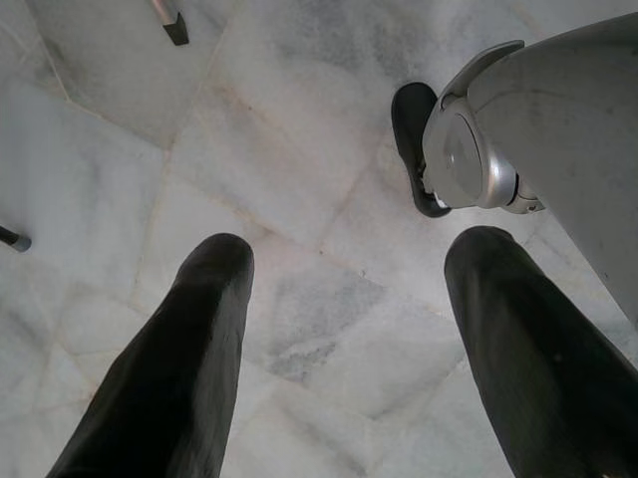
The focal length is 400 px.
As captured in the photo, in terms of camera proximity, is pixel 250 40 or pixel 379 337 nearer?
pixel 250 40

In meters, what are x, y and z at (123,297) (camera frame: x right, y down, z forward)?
(-0.344, 0.091, 0.680)

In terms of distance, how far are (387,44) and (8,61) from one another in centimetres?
53.8

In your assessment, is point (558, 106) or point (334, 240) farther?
point (334, 240)

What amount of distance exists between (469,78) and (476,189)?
0.074m

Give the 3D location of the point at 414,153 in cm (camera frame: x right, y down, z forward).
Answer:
(12.1, -12.1, 53.9)

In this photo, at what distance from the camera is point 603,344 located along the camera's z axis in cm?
7.0

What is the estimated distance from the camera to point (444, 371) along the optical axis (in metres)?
0.681

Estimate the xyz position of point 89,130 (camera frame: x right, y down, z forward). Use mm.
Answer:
(-352, -169, 591)

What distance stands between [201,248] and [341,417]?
706 millimetres

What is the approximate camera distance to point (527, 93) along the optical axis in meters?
0.172

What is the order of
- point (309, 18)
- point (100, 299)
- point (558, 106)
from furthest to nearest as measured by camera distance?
point (100, 299)
point (309, 18)
point (558, 106)

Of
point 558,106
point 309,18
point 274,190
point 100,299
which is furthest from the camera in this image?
point 100,299

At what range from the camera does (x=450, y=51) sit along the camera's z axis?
525 millimetres

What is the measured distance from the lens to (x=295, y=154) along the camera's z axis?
58.3 cm

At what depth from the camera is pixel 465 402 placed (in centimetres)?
69.9

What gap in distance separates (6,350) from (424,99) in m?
0.853

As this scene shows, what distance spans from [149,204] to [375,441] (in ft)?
1.892

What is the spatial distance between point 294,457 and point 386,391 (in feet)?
0.772

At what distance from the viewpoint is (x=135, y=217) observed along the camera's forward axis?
63.1cm

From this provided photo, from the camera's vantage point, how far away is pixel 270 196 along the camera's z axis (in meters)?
0.605

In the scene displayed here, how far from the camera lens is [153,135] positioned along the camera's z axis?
58.7 cm

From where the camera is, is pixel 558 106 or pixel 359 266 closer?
pixel 558 106
